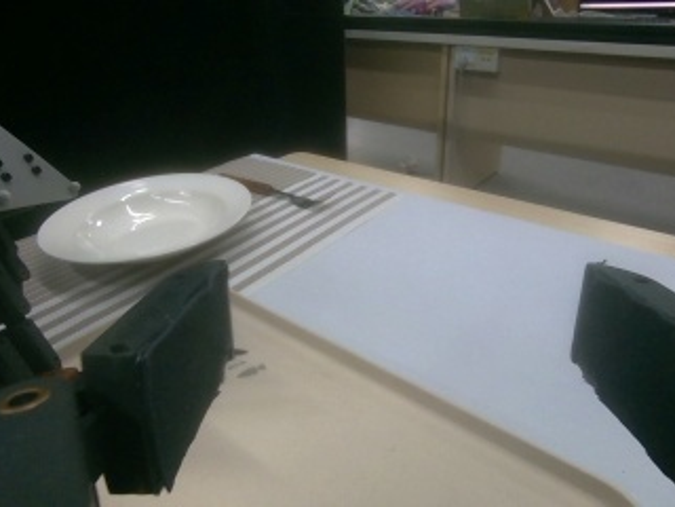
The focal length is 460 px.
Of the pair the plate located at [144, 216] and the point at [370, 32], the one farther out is the point at [370, 32].
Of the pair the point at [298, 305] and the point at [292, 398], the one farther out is the point at [298, 305].
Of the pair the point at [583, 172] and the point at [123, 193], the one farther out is the point at [583, 172].
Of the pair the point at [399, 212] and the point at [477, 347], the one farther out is the point at [399, 212].
